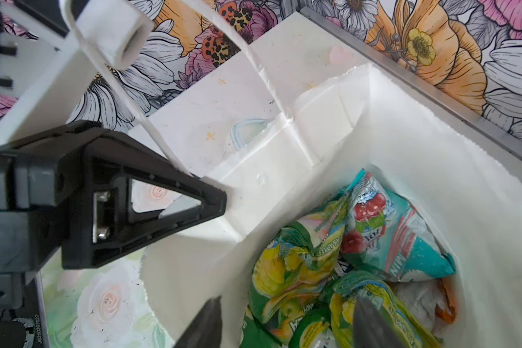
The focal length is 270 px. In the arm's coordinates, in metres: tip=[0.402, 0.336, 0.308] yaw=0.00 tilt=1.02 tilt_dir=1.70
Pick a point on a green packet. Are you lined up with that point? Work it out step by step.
Green packet: at (359, 284)
Going straight down, the gripper lands at: (323, 324)
Gap right in the image ≈ 0.034 m
Gap up in the image ≈ 0.026 m
Image right, in the arm's axes = (cos(yaw), sin(yaw)) = (cos(0.00), sin(0.00)) = (1.000, 0.000)
Image up, in the arm's axes = (-sin(yaw), cos(yaw)) = (0.000, 1.000)
Move = gap right × image right + gap up × image up = 0.034 × (1.000, 0.000) + 0.026 × (0.000, 1.000) = (0.034, 0.026) m
Target = tip + move = (0.402, 0.336) + (0.034, 0.026) = (0.436, 0.362) m
Distance to move = √(0.034² + 0.026²) = 0.043 m
Lined up (within 0.02 m)? 0.043 ≥ 0.02, so no
